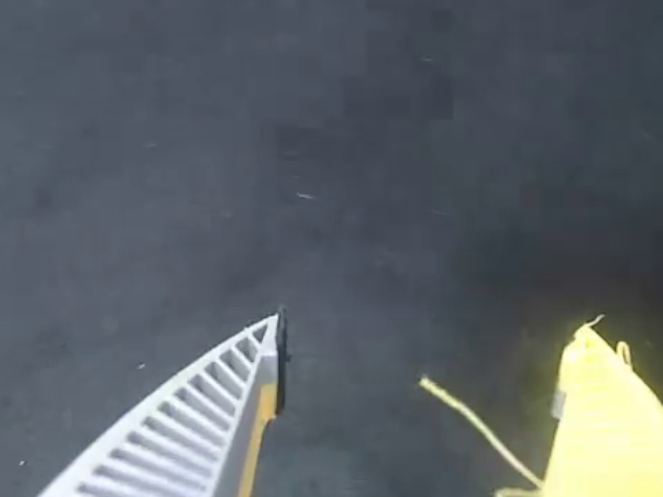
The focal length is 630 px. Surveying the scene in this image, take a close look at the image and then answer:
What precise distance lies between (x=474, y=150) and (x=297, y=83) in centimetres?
5.4

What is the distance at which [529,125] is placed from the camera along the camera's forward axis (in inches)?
6.60

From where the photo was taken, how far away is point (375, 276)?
181 mm

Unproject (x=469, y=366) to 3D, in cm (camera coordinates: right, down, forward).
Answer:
(3.9, 3.4, 17.8)

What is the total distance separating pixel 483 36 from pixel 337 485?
13.7 centimetres

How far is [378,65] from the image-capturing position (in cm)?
17.5

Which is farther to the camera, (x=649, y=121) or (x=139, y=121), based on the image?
(x=139, y=121)

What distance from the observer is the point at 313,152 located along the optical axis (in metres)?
0.18

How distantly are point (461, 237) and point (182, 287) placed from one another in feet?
0.28

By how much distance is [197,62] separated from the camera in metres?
0.19

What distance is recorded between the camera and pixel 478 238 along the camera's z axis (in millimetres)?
174

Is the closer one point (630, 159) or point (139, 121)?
point (630, 159)

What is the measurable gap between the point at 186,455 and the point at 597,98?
0.442 feet

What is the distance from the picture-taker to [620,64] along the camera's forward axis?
161mm

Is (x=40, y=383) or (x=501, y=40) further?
(x=40, y=383)

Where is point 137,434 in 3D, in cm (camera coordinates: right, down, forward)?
(-2.9, 2.8, 9.5)

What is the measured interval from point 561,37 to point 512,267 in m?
0.06

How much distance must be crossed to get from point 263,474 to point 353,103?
11.5 centimetres

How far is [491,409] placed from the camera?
17.8 centimetres

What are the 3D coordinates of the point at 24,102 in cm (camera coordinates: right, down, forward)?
(-9.8, -4.7, 20.3)

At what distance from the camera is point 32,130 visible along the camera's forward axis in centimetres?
20.3
